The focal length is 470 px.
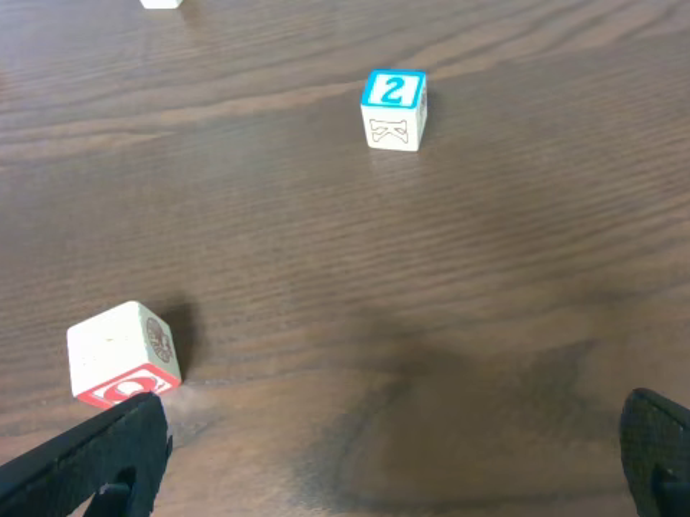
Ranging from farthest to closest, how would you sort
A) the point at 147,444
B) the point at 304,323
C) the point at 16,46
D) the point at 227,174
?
the point at 16,46 → the point at 227,174 → the point at 304,323 → the point at 147,444

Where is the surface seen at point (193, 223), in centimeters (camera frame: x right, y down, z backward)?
(-8.0, -1.9, -25.5)

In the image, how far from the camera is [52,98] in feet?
1.107

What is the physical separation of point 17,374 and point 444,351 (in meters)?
0.195

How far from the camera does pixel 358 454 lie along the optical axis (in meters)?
0.180

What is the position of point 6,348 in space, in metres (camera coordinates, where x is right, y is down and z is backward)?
(-0.160, 0.043, -0.236)

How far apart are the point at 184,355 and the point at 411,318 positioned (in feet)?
0.338

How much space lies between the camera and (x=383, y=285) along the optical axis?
0.215 meters

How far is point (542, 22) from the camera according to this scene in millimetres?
293

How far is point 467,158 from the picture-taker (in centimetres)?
24.5

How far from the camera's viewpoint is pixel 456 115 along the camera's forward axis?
263 mm

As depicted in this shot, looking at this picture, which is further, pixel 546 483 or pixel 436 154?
pixel 436 154

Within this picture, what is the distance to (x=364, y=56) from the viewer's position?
305 mm

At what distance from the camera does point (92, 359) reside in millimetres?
189

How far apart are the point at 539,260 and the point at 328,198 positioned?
4.35 inches

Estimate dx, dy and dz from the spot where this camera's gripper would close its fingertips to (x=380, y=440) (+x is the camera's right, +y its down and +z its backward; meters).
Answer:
(0.006, 0.036, -0.086)

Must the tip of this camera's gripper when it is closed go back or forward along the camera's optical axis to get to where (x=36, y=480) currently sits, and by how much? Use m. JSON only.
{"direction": "back", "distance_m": 0.025}

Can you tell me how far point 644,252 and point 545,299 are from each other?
0.052 metres

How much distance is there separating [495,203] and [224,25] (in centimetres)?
25.1

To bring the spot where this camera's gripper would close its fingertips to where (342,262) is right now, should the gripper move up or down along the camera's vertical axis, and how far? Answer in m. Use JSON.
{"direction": "up", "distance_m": 0.033}

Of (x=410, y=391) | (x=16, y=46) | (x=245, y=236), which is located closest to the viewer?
(x=410, y=391)

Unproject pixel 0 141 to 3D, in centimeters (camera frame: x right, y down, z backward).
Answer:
(-22.2, -7.6, -32.1)

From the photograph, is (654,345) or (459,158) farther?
(459,158)

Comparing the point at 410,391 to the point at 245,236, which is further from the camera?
the point at 245,236

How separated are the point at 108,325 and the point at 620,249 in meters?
0.223

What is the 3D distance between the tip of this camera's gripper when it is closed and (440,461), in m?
0.093

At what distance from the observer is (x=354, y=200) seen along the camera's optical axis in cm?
24.4
